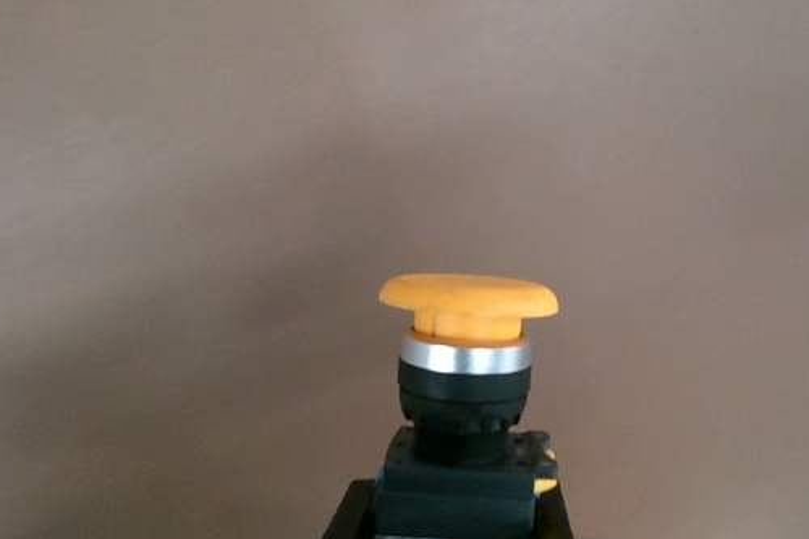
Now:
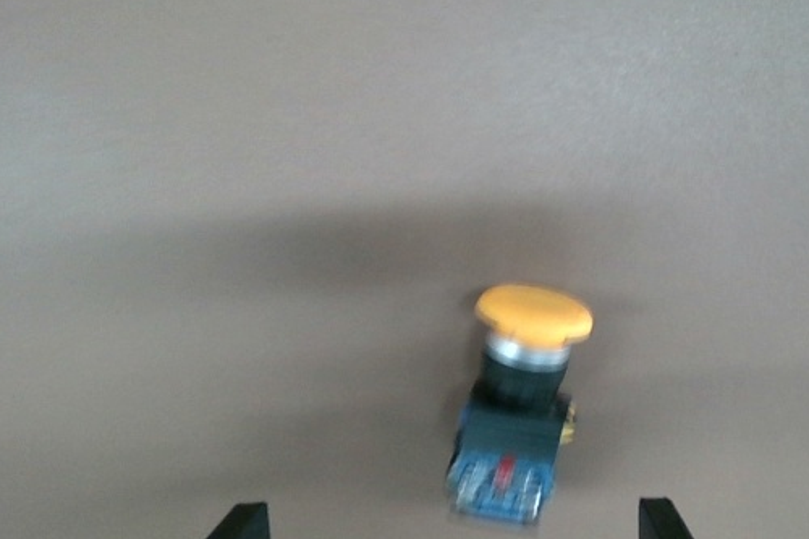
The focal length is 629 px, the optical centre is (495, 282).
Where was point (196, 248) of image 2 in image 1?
[581, 202]
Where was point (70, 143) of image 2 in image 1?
[504, 158]
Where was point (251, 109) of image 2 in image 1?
[606, 116]
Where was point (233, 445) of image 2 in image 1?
[611, 313]
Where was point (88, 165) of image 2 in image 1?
[515, 169]
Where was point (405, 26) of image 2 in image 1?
[689, 51]
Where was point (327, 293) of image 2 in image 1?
[658, 212]
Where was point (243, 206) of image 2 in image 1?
[606, 172]
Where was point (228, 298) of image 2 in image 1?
[602, 227]
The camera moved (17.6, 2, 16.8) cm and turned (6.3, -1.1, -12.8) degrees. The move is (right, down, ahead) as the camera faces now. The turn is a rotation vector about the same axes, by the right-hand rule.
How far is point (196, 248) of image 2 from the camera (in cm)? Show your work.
In image 1: (581, 202)
Lens distortion: small
Without the rotation = (581, 202) rotated by (-6.3, 1.1, 12.8) degrees = (601, 293)
Parallax in x = 601 - 196 = 405 px
Pixels from centre = 601 - 495 = 106 px
Depth = (focal length · move right - pixels from centre · move ahead) / parallax = (629 · 17.6 - 106 · 16.8) / 405 = (11070.4 - 1780.8) / 405 = 9289.6 / 405 = 22.9 cm
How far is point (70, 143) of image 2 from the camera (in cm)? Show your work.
In image 1: (504, 158)
Lens distortion: small
Without the rotation = (504, 158) rotated by (-6.3, 1.1, 12.8) degrees = (535, 234)
Parallax in x = 535 - 70 = 465 px
Pixels from centre = 535 - 495 = 40 px
Depth = (focal length · move right - pixels from centre · move ahead) / parallax = (629 · 17.6 - 40 · 16.8) / 465 = (11070.4 - 672) / 465 = 10398.4 / 465 = 22.4 cm
